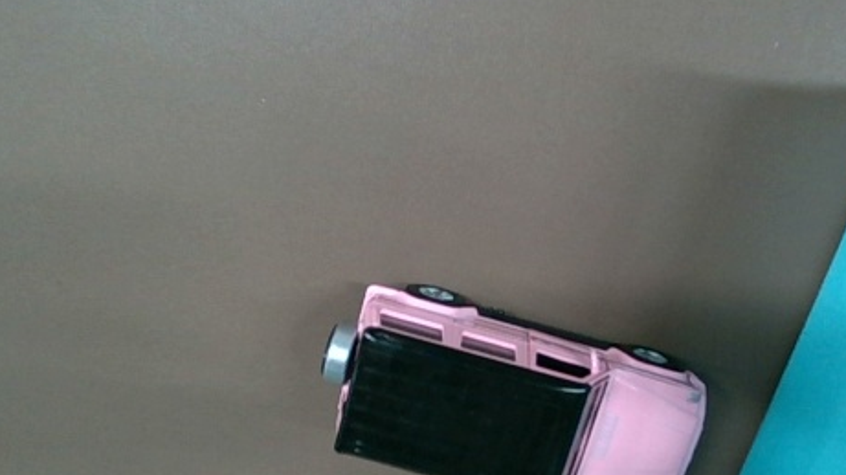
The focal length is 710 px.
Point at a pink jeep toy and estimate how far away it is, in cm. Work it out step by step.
Position in the image: (461, 391)
Opposite edges: (325, 352), (692, 448)
Apparent size = sqrt((692 - 325)^2 + (448 - 352)^2) = 379 px
Actual size: about 12.3 cm
Depth = focal length * actual size / apparent size = 710 * 12.3 / 379 = 23.0 cm
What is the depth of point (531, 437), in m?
0.222
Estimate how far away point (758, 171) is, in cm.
24.2
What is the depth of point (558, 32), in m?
0.233
